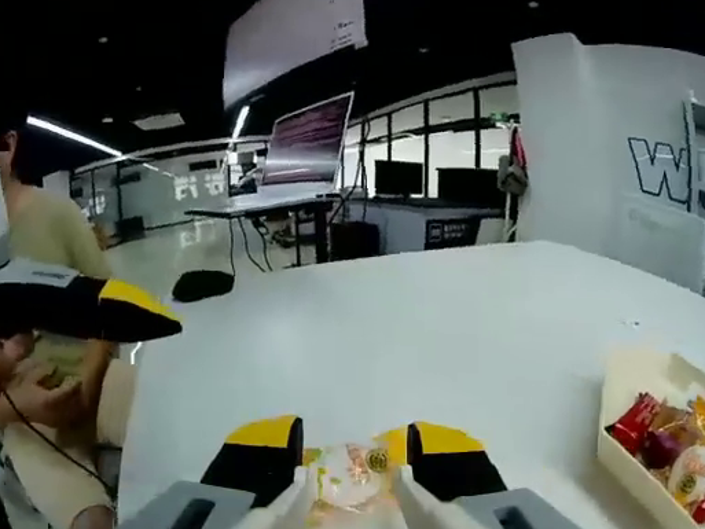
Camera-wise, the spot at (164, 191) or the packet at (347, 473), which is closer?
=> the packet at (347, 473)
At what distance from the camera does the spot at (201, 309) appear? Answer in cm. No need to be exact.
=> 35 centimeters
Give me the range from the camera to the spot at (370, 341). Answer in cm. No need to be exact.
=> 28 centimeters
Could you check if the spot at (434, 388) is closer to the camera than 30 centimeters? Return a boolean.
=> true
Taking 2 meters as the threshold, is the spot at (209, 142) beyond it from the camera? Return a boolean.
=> true
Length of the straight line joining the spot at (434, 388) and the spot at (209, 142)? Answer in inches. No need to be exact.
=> 252 inches
